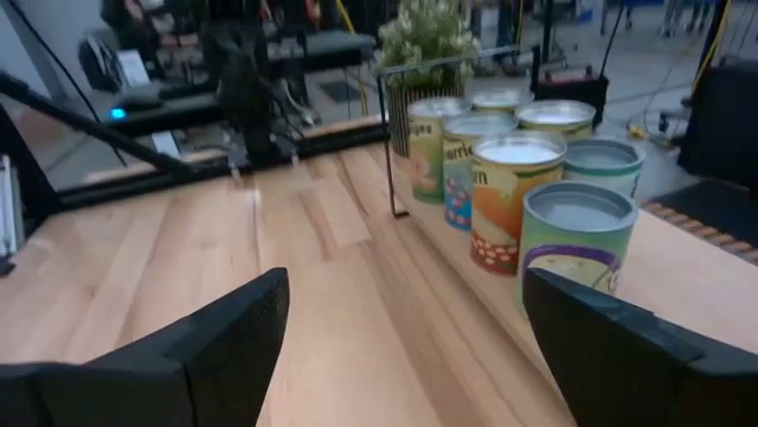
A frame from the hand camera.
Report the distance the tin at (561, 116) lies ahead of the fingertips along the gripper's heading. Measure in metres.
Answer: 0.250 m.
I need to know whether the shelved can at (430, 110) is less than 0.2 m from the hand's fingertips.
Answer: No.
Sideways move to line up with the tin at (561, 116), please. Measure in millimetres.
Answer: 152 mm to the right.
